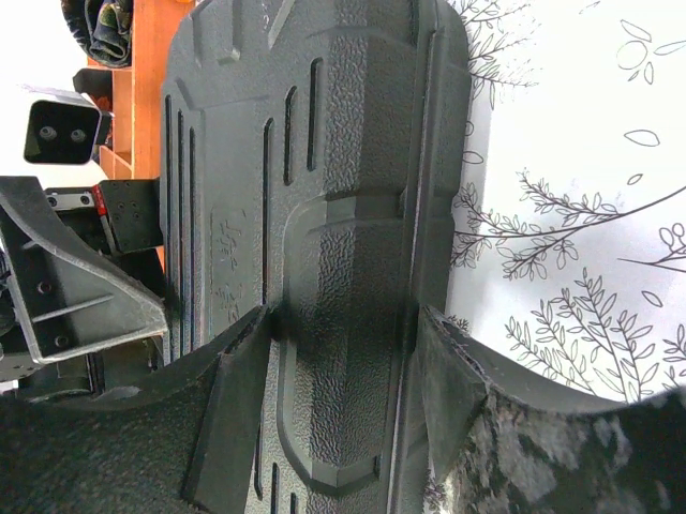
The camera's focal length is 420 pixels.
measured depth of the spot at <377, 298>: 0.128 m.
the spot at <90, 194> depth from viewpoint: 0.265 m.
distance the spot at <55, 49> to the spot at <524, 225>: 0.703 m.
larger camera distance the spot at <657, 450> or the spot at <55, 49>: The spot at <55, 49>.
